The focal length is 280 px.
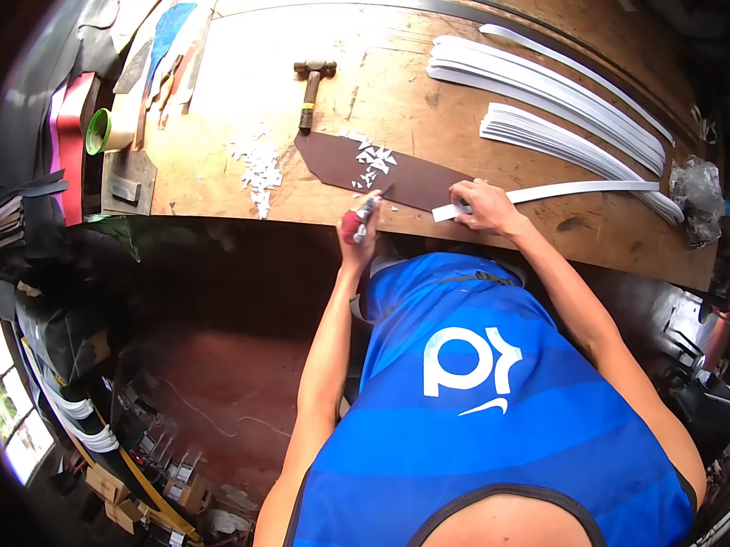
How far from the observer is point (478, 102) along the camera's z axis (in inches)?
18.28

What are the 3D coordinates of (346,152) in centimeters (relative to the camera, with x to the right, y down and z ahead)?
(-4.0, -23.7, 51.8)

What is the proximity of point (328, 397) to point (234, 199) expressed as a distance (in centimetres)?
45.6

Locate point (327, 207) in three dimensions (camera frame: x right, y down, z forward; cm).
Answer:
(-7.7, -13.3, 55.9)

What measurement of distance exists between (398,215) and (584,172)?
1.539ft

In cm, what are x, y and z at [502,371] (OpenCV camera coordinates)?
(13.2, 9.7, 24.0)

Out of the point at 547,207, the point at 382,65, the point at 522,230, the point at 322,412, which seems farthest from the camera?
the point at 547,207

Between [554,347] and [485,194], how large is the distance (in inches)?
11.00

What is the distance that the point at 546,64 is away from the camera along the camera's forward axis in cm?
40.9

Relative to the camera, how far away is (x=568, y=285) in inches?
12.42

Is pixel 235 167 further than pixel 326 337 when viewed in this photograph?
Yes

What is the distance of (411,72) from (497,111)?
196 millimetres

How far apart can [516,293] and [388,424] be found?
0.253 m

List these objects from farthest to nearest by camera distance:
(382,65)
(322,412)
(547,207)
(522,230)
(547,207)
(382,65)
(522,230)
(322,412)

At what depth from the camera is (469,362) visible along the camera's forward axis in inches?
10.02

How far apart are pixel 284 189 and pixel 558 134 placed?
2.021 feet

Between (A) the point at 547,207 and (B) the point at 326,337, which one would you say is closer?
(B) the point at 326,337

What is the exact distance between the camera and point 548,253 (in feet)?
1.149

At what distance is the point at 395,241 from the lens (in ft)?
4.031

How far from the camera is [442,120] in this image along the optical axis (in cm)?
48.9

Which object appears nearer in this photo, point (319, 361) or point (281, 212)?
point (319, 361)

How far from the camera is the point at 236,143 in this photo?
0.522 m

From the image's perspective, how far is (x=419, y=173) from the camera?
1.701 feet
